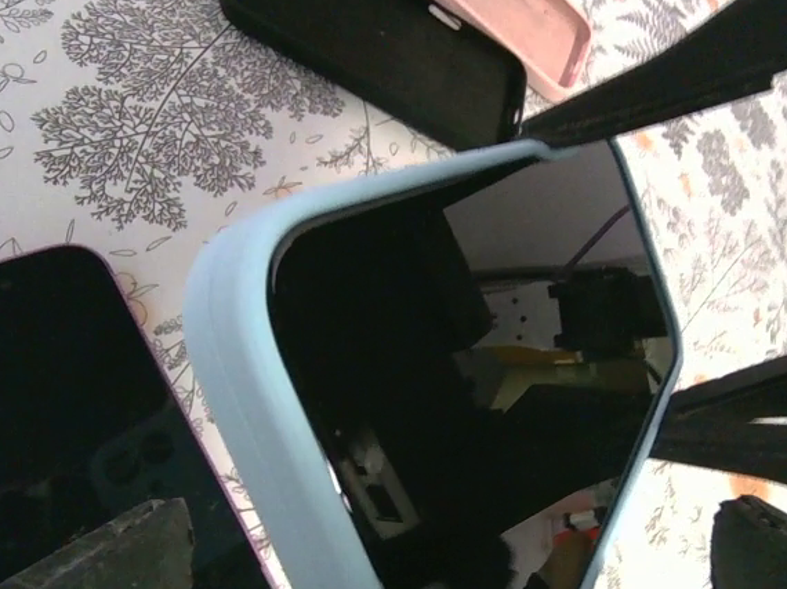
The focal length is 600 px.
If one sentence says the pink case @ [536, 36] is not left of centre and another says the pink case @ [536, 36] is not right of centre, which sentence is correct, the first or the second?
(A) the second (B) the first
-> B
Between saying the pink case @ [536, 36] is on the photo's right and saying it is on the photo's left, which is the mistake, the first or the second?
(A) the second (B) the first
-> A
